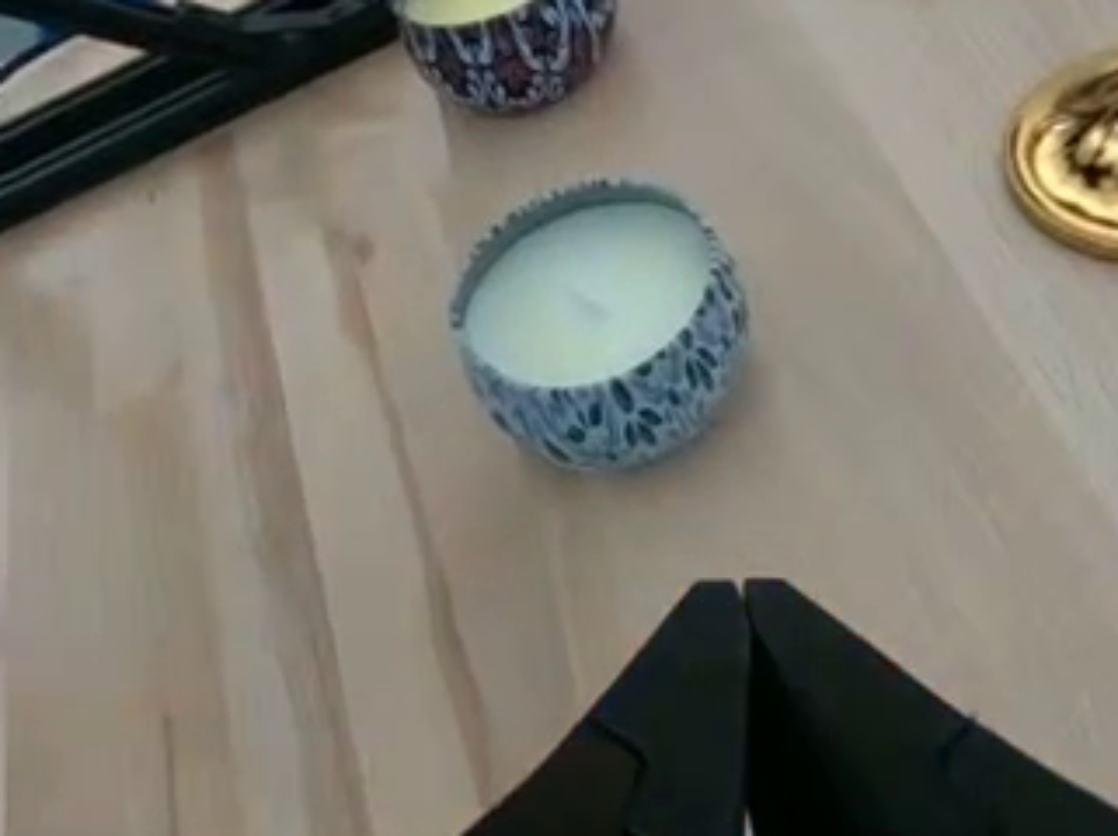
**Question:** Not the length, the width: how wide is the blue patterned candle located at column 600, row 318?
**Answer:** 5.8 cm or so.

**Question:** Depth of the blue patterned candle located at column 600, row 318 from the viewer?
**Answer:** About 23.4 cm from the camera.

